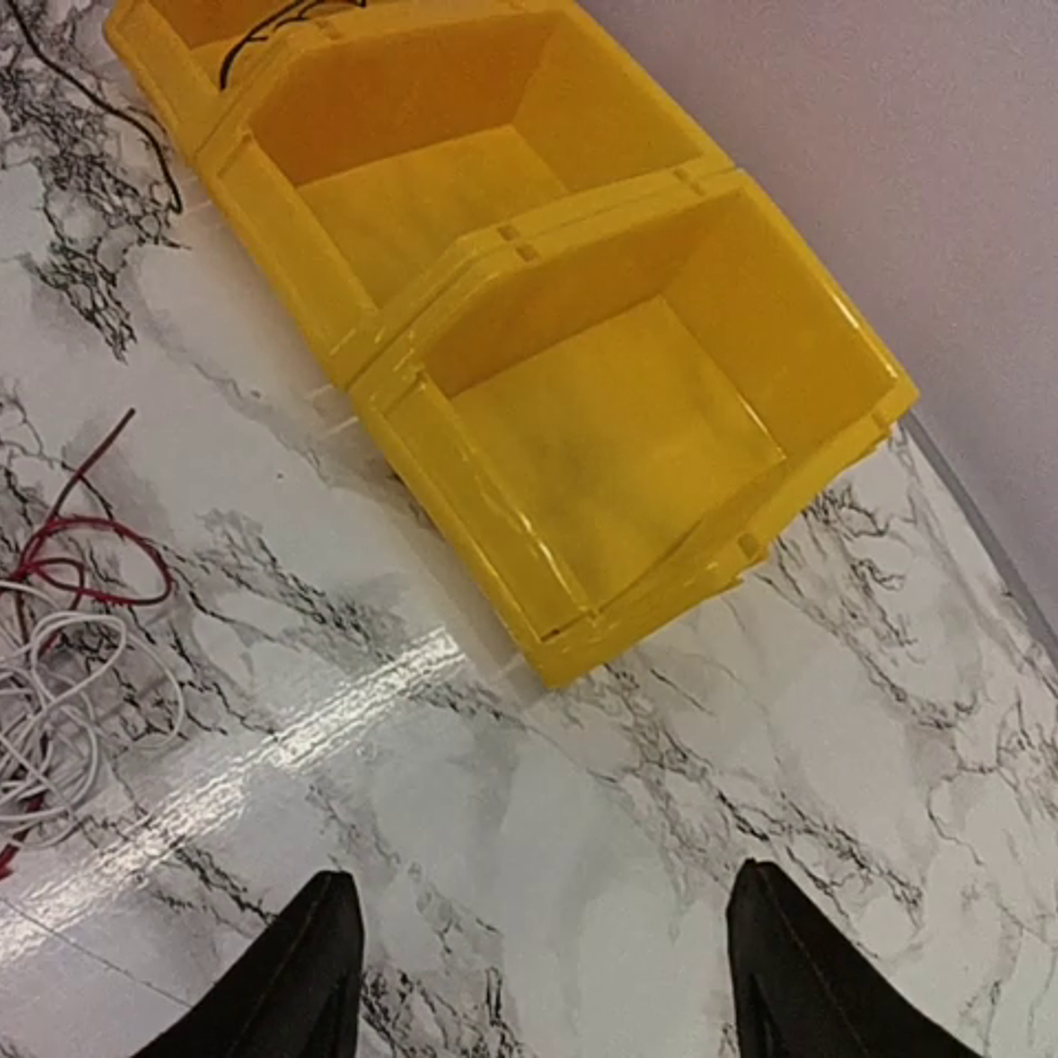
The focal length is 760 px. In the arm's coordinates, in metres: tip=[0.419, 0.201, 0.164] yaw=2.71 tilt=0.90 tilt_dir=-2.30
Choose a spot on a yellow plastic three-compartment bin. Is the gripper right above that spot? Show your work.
Yellow plastic three-compartment bin: pixel (600, 358)
Where the gripper would land: (383, 855)
Gap right in the image ≈ 0.081 m
Gap up in the image ≈ 0.198 m
Image right, in the arm's axes = (cos(yaw), sin(yaw)) = (cos(2.71), sin(2.71)) = (-0.908, 0.418)
Image up, in the arm's axes = (-sin(yaw), cos(yaw)) = (-0.418, -0.908)
Move = gap right * image right + gap up * image up = 0.081 * (-0.908, 0.418) + 0.198 * (-0.418, -0.908) = (-0.156, -0.146) m
Goal = tip + move = (0.419, 0.201) + (-0.156, -0.146) = (0.263, 0.055) m
Length of the move = sqrt((-0.156)^2 + (-0.146)^2) = 0.214 m
Lined up (within 0.02 m)? 0.214 >= 0.02, so no
